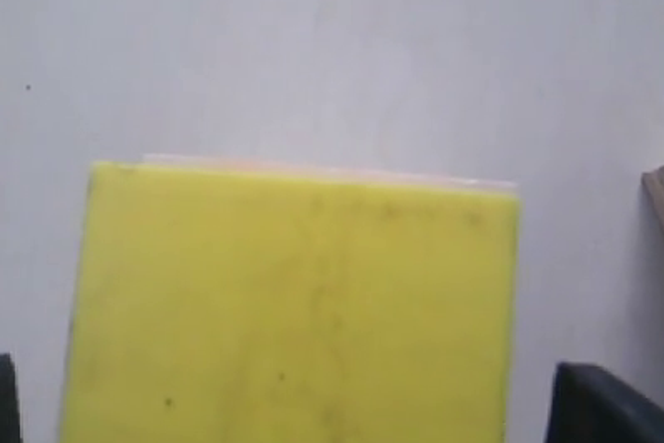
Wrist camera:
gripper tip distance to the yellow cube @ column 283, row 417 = 1.1 centimeters
